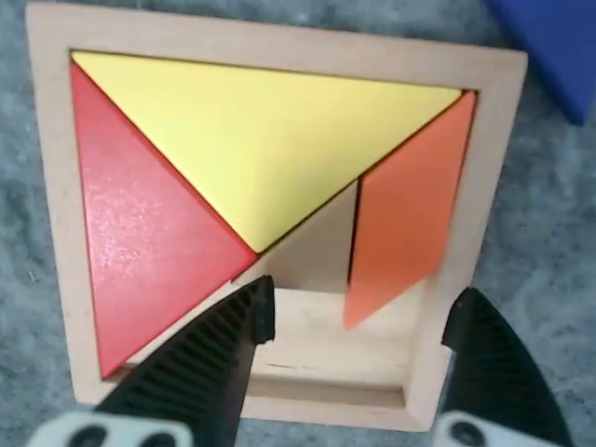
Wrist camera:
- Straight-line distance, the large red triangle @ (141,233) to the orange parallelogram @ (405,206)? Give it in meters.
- 0.078 m
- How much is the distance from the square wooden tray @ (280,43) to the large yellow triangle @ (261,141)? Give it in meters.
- 0.025 m
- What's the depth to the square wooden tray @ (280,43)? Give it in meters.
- 0.108 m
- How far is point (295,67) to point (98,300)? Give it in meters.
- 0.094 m
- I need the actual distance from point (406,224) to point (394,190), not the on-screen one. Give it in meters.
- 0.011 m
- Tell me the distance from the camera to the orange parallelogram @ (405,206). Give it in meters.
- 0.121 m
